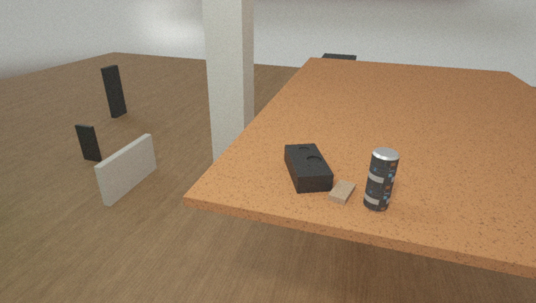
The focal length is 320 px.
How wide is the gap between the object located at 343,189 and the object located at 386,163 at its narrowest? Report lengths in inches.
1.2
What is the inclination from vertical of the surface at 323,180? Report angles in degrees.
0
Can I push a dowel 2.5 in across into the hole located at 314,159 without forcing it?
No.
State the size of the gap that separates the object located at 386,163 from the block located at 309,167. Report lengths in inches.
2.9
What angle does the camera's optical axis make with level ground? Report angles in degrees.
28
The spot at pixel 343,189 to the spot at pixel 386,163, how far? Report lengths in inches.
5.3
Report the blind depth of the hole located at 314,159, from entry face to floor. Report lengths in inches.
0.2
